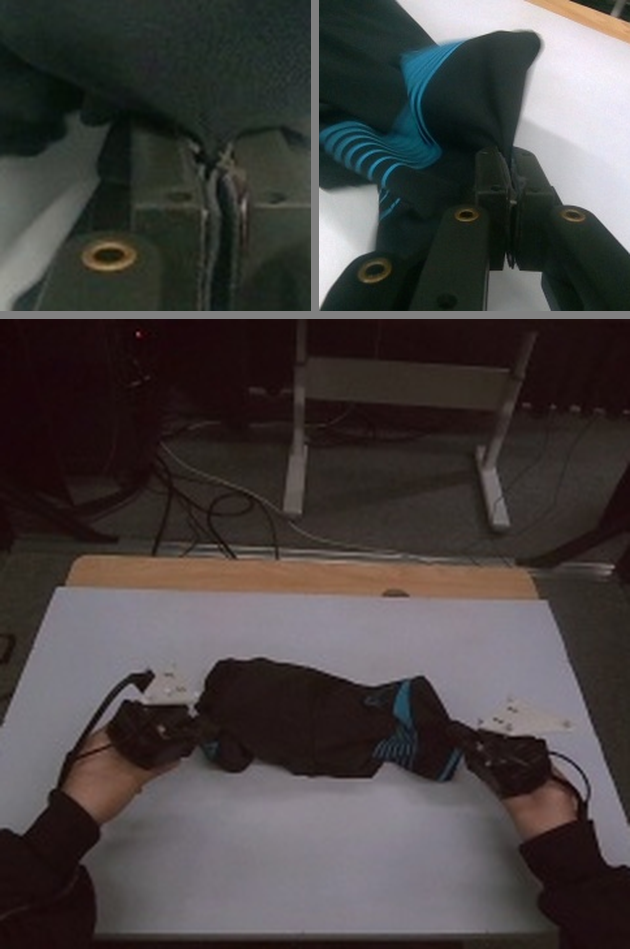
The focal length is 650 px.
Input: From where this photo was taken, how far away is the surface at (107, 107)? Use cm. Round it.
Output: 11cm
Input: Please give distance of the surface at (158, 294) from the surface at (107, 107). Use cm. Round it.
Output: 5cm
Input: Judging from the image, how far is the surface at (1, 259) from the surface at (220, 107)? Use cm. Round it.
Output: 11cm
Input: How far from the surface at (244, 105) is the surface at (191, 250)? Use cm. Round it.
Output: 3cm
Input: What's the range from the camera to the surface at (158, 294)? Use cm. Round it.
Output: 7cm
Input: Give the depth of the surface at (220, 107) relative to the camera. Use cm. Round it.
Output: 10cm
